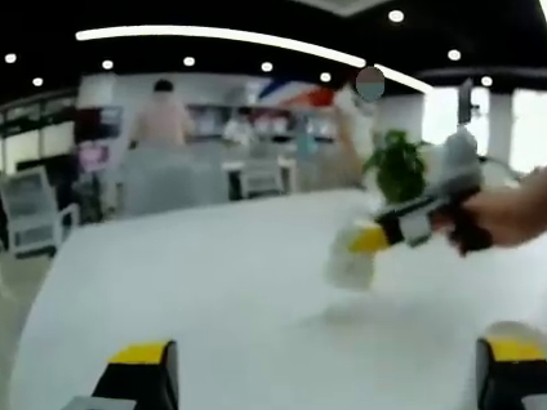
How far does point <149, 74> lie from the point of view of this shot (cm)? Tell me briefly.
The distance from the camera to point <149, 74> is 444 centimetres.

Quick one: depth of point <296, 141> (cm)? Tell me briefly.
Point <296, 141> sits 441 centimetres from the camera.

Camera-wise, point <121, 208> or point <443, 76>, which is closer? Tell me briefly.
Between point <121, 208> and point <443, 76>, the one closer to the camera is point <121, 208>.

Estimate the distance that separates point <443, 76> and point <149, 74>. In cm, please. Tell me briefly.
Going straight from point <443, 76> to point <149, 74> covers 580 centimetres.

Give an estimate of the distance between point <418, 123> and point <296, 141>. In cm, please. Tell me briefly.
Straight-line distance, point <418, 123> to point <296, 141>: 312 centimetres.

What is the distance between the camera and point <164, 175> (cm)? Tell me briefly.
From where the picture was taken, point <164, 175> is about 105 centimetres away.

